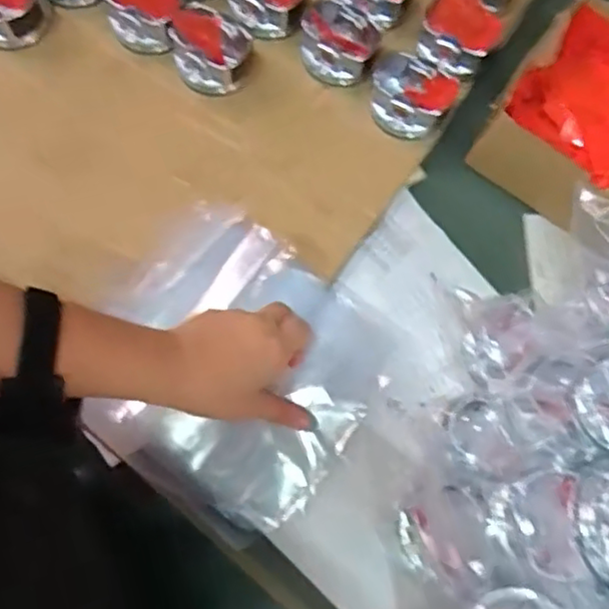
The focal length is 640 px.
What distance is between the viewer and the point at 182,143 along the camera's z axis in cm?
56.3

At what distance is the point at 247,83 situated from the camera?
0.586 metres

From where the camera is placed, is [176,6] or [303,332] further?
[176,6]

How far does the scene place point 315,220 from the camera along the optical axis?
569 millimetres

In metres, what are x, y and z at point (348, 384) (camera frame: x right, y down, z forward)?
(0.036, 0.065, 0.528)

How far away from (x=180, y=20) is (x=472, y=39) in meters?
0.259

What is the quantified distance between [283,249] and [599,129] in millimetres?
289

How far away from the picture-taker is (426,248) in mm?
571

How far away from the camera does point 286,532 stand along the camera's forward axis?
50.1 cm

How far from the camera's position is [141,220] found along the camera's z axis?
1.793 ft

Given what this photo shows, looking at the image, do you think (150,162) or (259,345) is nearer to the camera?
(259,345)

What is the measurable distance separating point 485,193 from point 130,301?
1.139 feet

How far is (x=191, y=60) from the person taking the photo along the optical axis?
0.565m

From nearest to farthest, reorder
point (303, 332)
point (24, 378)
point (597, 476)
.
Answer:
point (24, 378) < point (597, 476) < point (303, 332)

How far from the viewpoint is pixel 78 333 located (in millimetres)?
398

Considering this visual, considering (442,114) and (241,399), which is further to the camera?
(442,114)

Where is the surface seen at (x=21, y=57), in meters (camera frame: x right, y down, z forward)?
(-0.258, -0.225, 0.585)

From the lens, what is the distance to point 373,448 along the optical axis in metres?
0.517

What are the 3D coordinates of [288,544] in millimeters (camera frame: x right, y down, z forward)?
(-12, 187, 500)

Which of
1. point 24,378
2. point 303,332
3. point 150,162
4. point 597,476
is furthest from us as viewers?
point 150,162

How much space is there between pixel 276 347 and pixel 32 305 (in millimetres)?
165

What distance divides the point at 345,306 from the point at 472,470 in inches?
6.39

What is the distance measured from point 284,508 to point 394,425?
0.361ft
